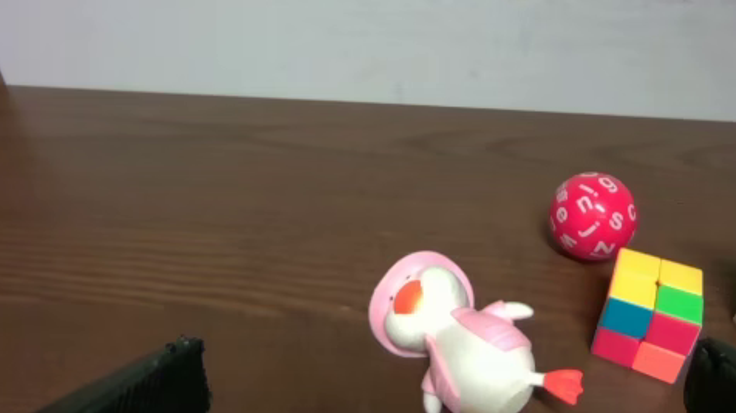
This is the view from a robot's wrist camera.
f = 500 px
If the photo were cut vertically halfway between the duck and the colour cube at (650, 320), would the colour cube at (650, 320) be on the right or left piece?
right

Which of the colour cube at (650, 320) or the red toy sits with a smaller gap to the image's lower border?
the colour cube

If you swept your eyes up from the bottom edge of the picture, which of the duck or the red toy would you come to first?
the duck

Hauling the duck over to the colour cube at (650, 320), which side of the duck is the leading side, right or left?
right

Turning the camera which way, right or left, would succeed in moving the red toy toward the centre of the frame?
right

